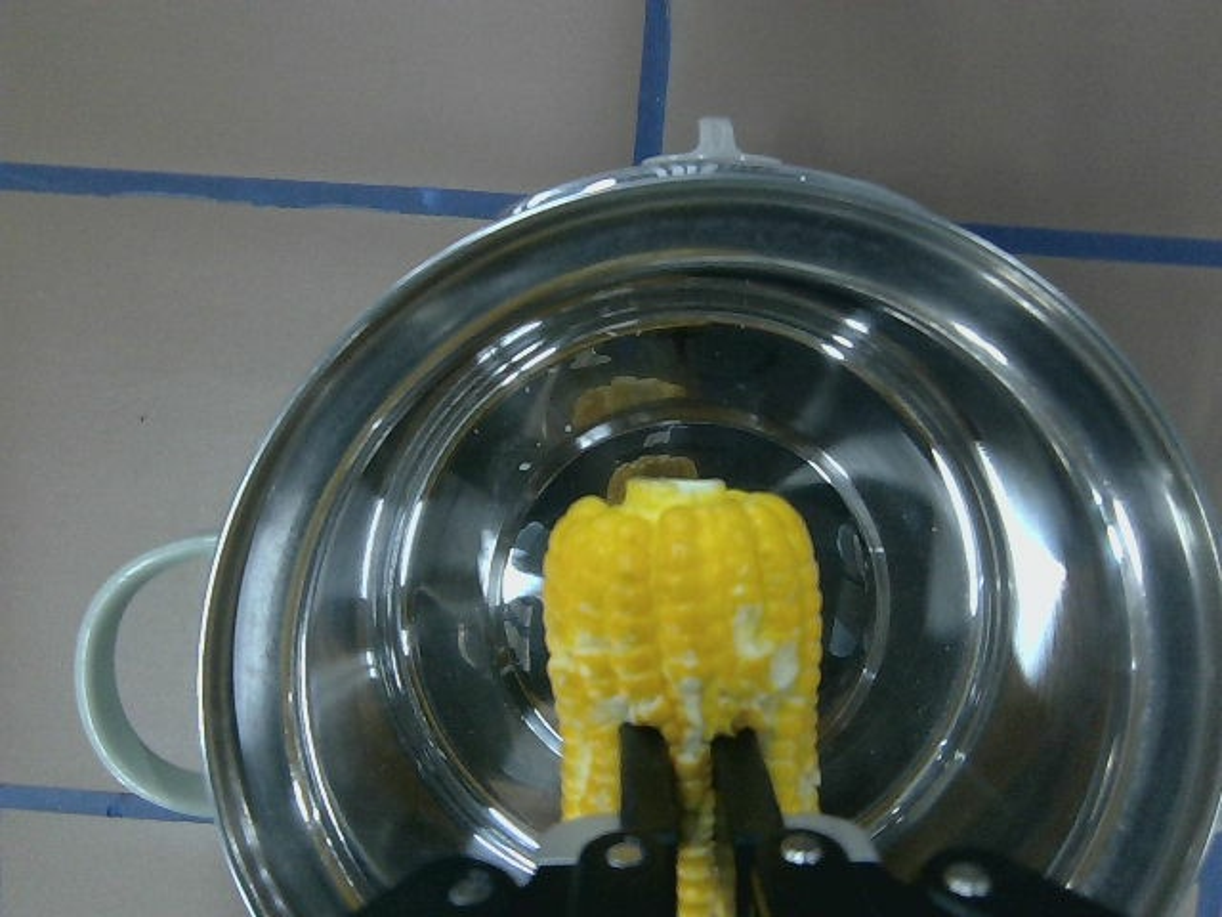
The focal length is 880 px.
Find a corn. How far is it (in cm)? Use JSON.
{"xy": [680, 591], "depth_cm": 14.4}
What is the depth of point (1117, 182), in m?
0.314
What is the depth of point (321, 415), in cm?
19.5
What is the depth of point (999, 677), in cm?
25.7
